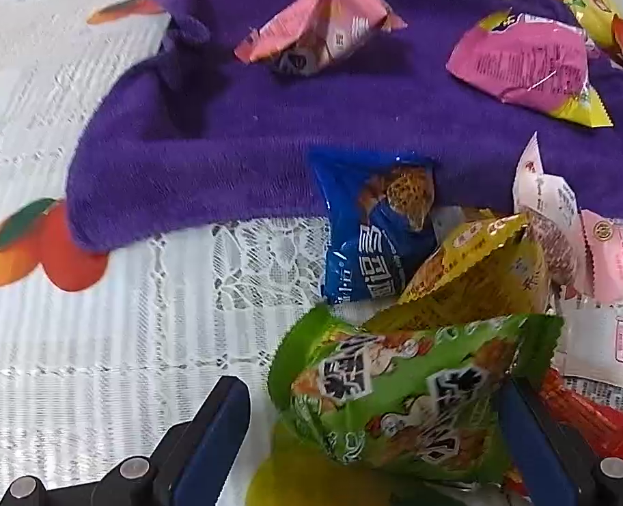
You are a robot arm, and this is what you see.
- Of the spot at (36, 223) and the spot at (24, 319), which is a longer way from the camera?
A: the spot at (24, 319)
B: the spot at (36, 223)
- B
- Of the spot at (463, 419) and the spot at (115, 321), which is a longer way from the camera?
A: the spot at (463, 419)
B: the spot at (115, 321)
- B
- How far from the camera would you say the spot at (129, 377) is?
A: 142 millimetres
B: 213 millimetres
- A
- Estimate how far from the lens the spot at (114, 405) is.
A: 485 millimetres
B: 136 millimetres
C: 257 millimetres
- B
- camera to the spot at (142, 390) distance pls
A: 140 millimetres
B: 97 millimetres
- A
